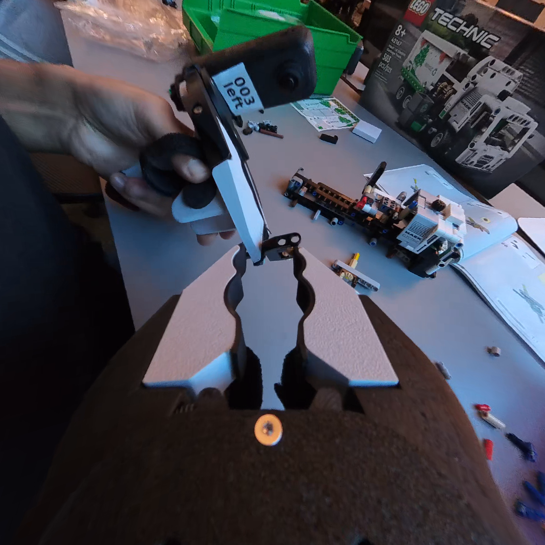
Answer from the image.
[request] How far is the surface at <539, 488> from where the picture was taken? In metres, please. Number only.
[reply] 0.186
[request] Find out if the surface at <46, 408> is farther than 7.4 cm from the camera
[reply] Yes.
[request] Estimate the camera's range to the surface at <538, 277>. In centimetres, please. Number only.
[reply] 33.3
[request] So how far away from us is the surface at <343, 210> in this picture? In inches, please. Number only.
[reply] 11.6
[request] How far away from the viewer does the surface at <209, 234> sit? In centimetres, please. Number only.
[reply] 18.3
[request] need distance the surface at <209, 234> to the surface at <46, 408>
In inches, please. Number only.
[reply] 5.7
